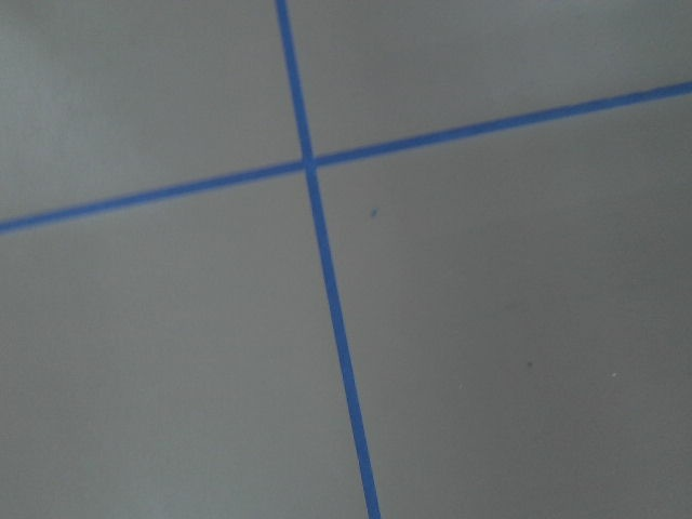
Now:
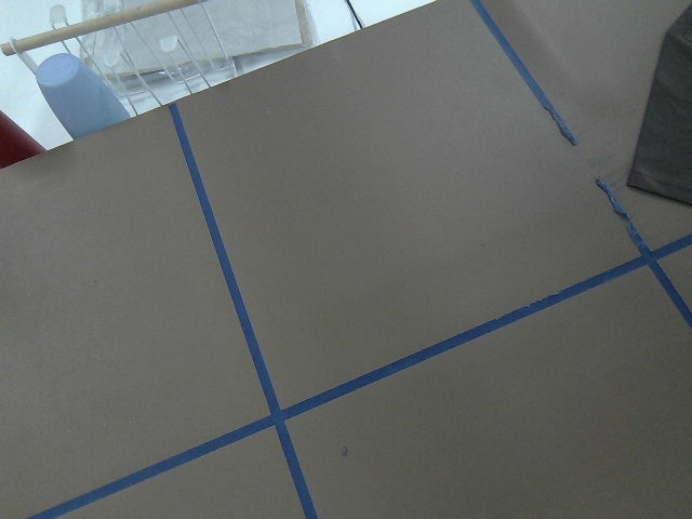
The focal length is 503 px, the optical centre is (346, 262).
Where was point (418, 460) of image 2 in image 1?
[450, 233]
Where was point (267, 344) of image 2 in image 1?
[310, 83]
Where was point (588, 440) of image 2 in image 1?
[632, 249]
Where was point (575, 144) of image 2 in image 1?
out of view
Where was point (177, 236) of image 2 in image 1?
out of view
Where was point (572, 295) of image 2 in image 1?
[663, 97]
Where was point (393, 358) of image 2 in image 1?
[446, 125]
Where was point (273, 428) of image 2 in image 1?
[302, 172]
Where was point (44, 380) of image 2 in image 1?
[58, 76]
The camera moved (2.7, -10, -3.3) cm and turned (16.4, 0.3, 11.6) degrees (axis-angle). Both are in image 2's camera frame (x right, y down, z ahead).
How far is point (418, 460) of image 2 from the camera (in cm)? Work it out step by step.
Same point in image 1: (450, 233)
Lens distortion: small
With the camera's turn undone = (450, 233) rotated by (-16.4, -0.3, -11.6) degrees = (456, 357)
Disparity in y = 357 − 460 = -103 px
Pixels from centre = 357 − 262 = 95 px
Depth = (focal length × move down − pixels from centre × move ahead) / disparity = (503 × (-10) − 95 × (-3.3)) / (-103) = (-5030 − (-313.5)) / (-103) = -4716.5 / (-103) = 45.8 cm
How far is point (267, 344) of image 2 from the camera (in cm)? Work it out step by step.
Same point in image 1: (310, 83)
Lens distortion: small
With the camera's turn undone = (310, 83) rotated by (-16.4, -0.3, -11.6) degrees = (290, 243)
Disparity in y = 243 − 344 = -101 px
Pixels from centre = 243 − 262 = -19 px
Depth = (focal length × move down − pixels from centre × move ahead) / disparity = (503 × (-10) − (-19) × (-3.3)) / (-101) = (-5030 − 62.7) / (-101) = -5092.7 / (-101) = 50.4 cm
